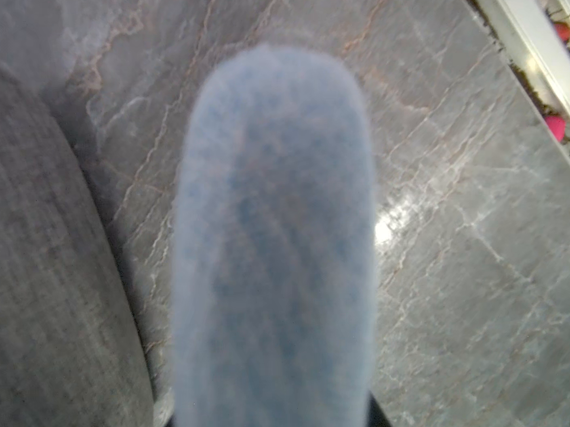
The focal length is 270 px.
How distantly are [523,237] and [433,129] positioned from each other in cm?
6.0

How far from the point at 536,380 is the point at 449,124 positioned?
0.132 metres

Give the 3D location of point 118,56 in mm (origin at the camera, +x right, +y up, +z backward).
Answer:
(-58, 51, -91)

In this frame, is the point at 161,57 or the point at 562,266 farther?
the point at 562,266

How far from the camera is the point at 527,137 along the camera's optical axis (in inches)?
4.15

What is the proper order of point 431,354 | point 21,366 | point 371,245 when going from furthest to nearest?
point 431,354 → point 371,245 → point 21,366

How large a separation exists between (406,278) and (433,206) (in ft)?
0.102

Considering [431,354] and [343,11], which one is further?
[431,354]

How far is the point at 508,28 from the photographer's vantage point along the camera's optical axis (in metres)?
0.098

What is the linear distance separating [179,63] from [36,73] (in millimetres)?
52

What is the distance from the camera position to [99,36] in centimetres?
8.9

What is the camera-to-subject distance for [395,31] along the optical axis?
9.3 centimetres

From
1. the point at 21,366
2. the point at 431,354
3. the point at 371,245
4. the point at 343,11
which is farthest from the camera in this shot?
the point at 431,354

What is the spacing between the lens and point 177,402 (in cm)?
7.2

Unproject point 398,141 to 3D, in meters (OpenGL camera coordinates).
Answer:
(0.042, 0.025, -0.104)

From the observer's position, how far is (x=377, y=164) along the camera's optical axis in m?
0.106

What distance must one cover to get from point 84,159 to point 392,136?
0.118m

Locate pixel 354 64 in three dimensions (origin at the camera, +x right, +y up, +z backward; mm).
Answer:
(24, 48, -95)

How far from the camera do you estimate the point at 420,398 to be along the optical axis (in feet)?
0.467

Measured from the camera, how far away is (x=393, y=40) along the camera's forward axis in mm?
94

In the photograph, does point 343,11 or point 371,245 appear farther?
point 371,245

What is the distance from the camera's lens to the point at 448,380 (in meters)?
0.139

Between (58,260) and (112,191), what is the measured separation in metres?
0.034
